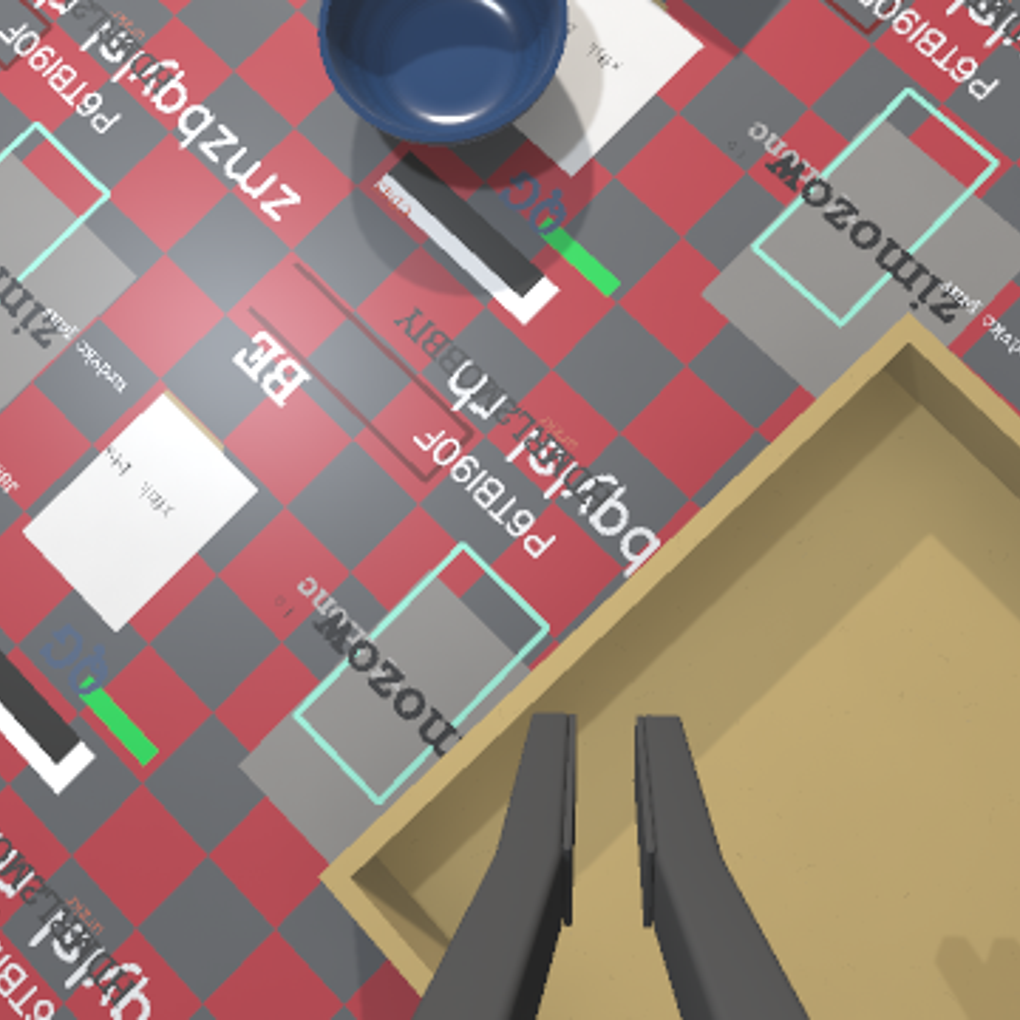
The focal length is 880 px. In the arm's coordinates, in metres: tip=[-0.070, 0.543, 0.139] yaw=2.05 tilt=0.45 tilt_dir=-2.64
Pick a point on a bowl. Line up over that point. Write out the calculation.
Bowl: at (440, 63)
Spot straight below the gripper: (601, 666)
Error right in the picture ~ -0.064 m
Error up in the picture ~ 0.226 m
Picture right, in the arm's axes = (cos(yaw), sin(yaw)) = (cos(2.05), sin(2.05)) = (-0.461, 0.887)
Picture up, in the arm's axes = (-sin(yaw), cos(yaw)) = (-0.887, -0.461)
Move = error right * picture right + error up * picture up = -0.064 * (-0.461, 0.887) + 0.226 * (-0.887, -0.461) = (-0.171, -0.161) m
Goal = tip + move = (-0.070, 0.543) + (-0.171, -0.161) = (-0.241, 0.382) m
Distance to move = sqrt((-0.171)**2 + (-0.161)**2) = 0.235 m
Lined up before the move (within 0.02 m)? 0.235 >= 0.02, so no
